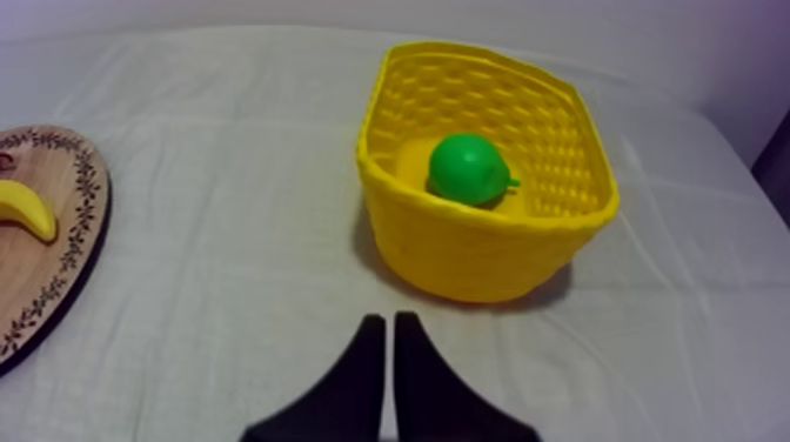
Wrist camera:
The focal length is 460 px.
Between the basket at (469,253) and the pear at (468,166), the one that comes first in depth is the basket.
The basket at (469,253) is roughly 0.166 metres across.
The Euclidean distance from the pear at (468,166) to the basket at (469,253) measures 0.101 metres.
